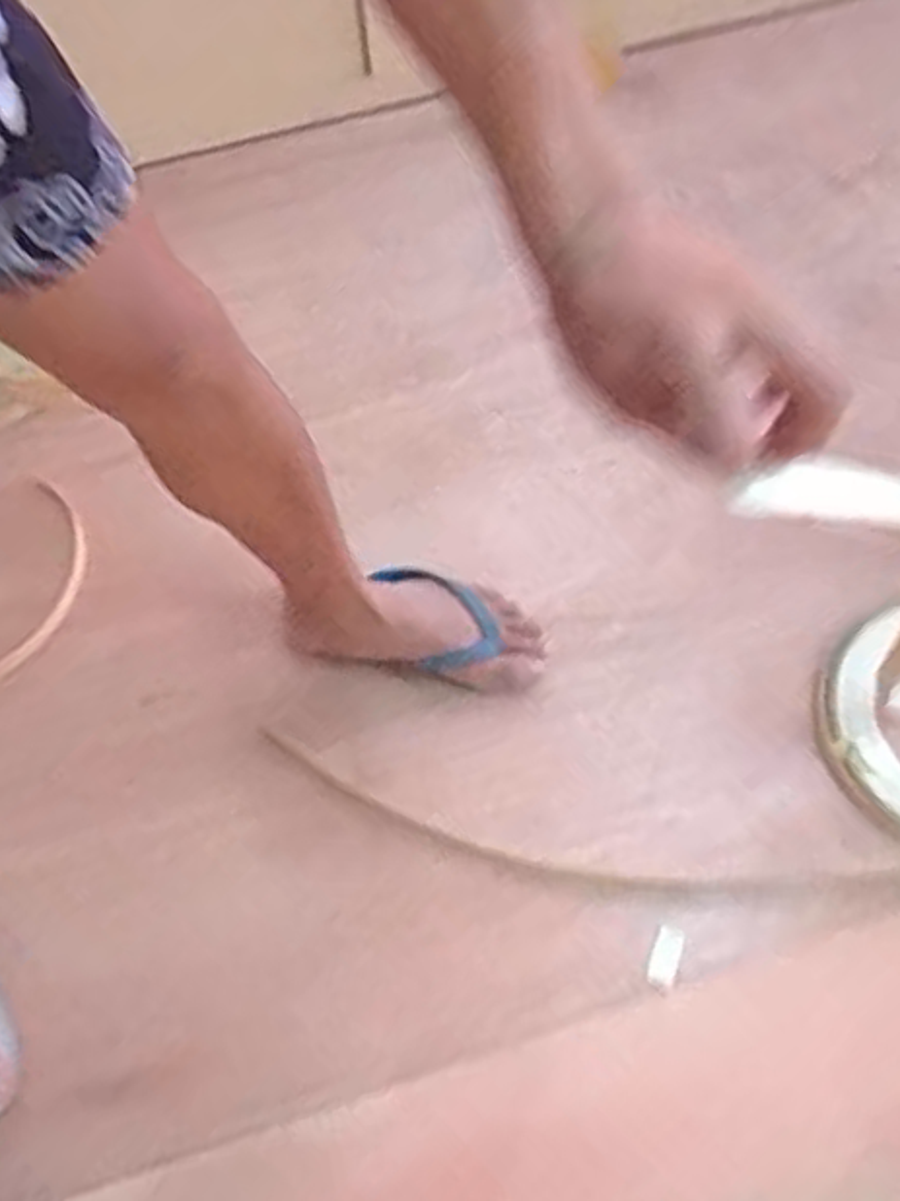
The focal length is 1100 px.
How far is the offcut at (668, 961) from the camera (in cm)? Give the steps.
Endpoints: (674, 925), (657, 989)
Real size ≈ 5.4 cm
Size in pixels = √((674 - 657)² + (989 - 925)²) = 66 px
Distance = focal length · real size / size in pixels = 1100 · 5.4 / 66 = 90.0 cm
